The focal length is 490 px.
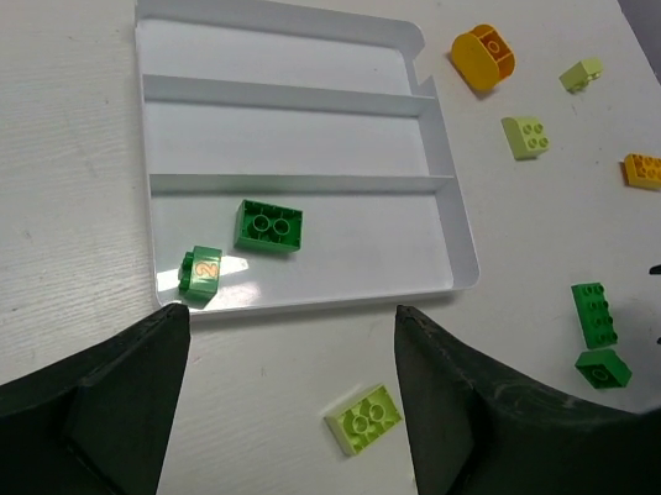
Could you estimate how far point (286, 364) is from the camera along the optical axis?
0.363m

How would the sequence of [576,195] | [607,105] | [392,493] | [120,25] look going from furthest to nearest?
[607,105] > [576,195] > [120,25] > [392,493]

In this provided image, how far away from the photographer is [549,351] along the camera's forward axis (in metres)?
0.466

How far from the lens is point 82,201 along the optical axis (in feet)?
1.117

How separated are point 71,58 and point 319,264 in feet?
0.828

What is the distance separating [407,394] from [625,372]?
417mm

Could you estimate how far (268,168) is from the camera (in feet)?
1.326

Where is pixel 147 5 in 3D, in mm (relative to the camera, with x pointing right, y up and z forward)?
(-149, 197, 391)

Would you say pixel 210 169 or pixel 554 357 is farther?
pixel 554 357

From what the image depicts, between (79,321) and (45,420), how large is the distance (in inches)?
11.09

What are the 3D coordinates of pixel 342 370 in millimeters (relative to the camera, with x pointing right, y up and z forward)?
(9, -97, 379)

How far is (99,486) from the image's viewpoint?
8.4 cm

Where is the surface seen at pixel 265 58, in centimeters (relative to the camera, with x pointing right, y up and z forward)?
(-5.9, 16.9, 43.6)

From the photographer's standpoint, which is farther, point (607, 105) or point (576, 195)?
point (607, 105)

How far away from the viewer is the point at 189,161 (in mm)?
379

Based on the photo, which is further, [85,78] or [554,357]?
[554,357]

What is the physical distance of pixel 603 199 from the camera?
0.561 metres

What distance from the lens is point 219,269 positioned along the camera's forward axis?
33.0cm

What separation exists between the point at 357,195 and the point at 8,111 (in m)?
0.277

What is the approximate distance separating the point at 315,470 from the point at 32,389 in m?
0.306

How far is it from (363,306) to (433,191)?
137 mm

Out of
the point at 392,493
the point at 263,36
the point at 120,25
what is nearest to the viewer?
the point at 392,493

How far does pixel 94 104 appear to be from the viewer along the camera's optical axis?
365mm
